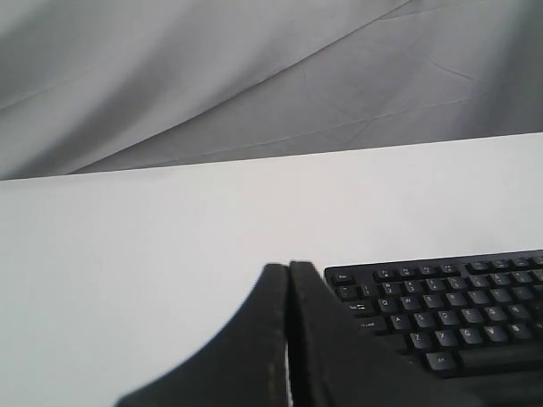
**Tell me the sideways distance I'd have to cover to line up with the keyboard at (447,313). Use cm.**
I'd say 12.6 centimeters to the right.

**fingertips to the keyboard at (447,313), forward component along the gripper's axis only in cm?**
Approximately 19.2 centimeters.

